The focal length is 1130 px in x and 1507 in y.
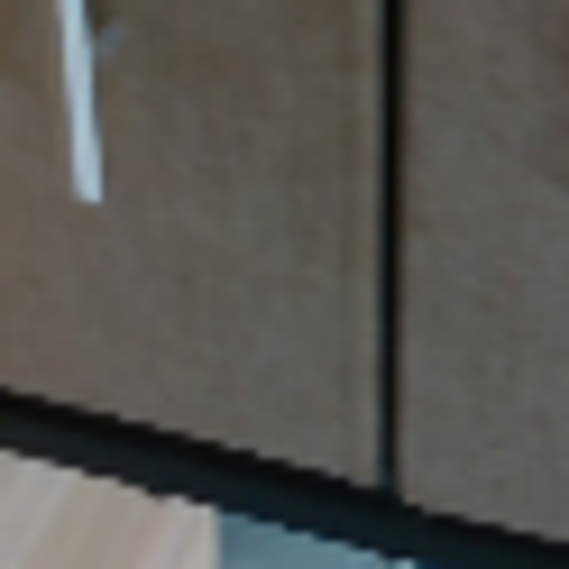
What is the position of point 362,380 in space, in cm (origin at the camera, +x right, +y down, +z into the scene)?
(2.8, 2.6, 41.3)

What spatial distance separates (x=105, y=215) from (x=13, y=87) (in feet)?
0.15

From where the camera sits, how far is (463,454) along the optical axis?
407mm

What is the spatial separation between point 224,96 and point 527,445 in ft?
0.46

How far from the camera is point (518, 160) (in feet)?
1.19

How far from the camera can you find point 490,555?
1.359 ft

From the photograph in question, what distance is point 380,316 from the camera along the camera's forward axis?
40.1cm

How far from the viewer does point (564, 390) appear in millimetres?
383

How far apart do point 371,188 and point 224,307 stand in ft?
0.24

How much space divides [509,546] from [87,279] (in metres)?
0.18

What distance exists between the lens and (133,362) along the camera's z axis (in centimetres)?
44.9

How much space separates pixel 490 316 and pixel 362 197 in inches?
2.12

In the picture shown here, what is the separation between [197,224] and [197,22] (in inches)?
2.22

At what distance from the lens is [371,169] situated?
38.3 centimetres

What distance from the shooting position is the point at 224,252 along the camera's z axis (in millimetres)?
416

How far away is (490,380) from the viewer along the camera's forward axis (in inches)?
15.48

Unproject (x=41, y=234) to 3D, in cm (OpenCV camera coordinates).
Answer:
(-9.1, -1.4, 44.4)

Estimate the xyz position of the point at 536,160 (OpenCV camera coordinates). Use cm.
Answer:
(8.1, -3.0, 36.0)
